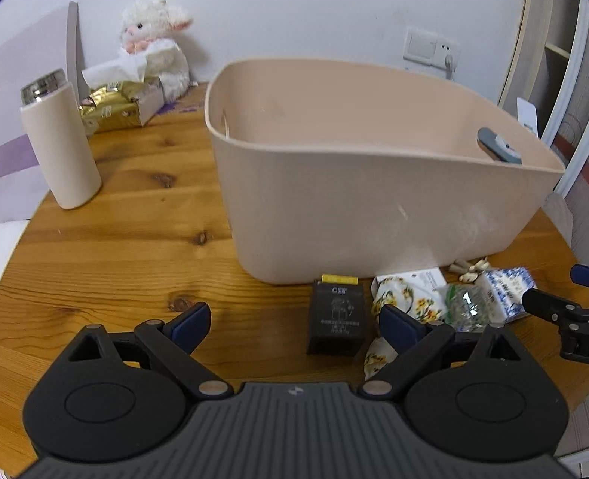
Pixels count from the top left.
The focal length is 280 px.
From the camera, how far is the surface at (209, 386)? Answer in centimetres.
6.0 cm.
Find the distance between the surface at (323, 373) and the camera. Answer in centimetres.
15.9 cm.
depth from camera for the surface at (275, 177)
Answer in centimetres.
11.7 cm.
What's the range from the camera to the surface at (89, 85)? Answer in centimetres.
33.7 cm.
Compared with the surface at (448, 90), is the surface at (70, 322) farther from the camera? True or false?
False.
